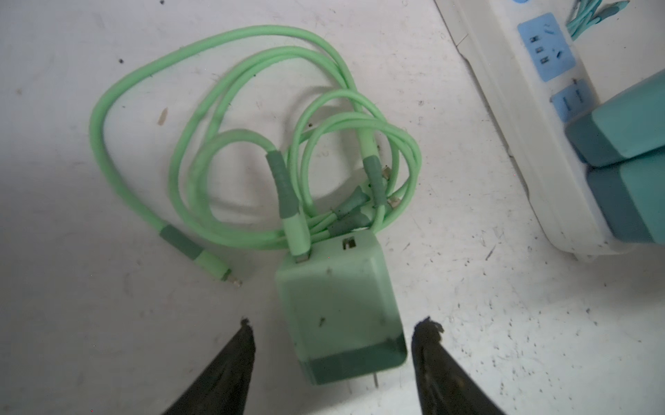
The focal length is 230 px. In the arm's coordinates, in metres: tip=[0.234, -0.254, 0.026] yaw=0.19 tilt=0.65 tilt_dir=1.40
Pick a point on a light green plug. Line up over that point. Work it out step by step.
Light green plug: at (338, 309)
Spot straight below the gripper: (329, 337)
Gap right in the picture ≈ -0.001 m
Gap up in the picture ≈ 0.015 m
Picture right, in the arm's axes = (cos(yaw), sin(yaw)) = (cos(0.19), sin(0.19)) = (0.982, 0.189)
Picture up, in the arm's axes = (-sin(yaw), cos(yaw)) = (-0.189, 0.982)
Move = gap right · picture right + gap up · picture up = -0.001 · (0.982, 0.189) + 0.015 · (-0.189, 0.982) = (-0.004, 0.015) m
Goal = tip + move = (0.234, -0.254) + (-0.004, 0.015) = (0.230, -0.239) m
Length of the move = √((-0.004)² + 0.015²) = 0.016 m
Lined up before moving (within 0.02 m)? 0.016 < 0.02, so yes
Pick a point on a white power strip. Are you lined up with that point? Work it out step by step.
White power strip: at (521, 118)
Spot straight below the gripper: (329, 337)
Gap right in the picture ≈ 0.118 m
Gap up in the picture ≈ 0.101 m
Picture right, in the arm's axes = (cos(yaw), sin(yaw)) = (cos(0.19), sin(0.19)) = (0.982, 0.189)
Picture up, in the arm's axes = (-sin(yaw), cos(yaw)) = (-0.189, 0.982)
Move = gap right · picture right + gap up · picture up = 0.118 · (0.982, 0.189) + 0.101 · (-0.189, 0.982) = (0.097, 0.121) m
Goal = tip + move = (0.234, -0.254) + (0.097, 0.121) = (0.331, -0.133) m
Length of the move = √(0.097² + 0.121²) = 0.155 m
Lined up (within 0.02 m)? 0.155 ≥ 0.02, so no
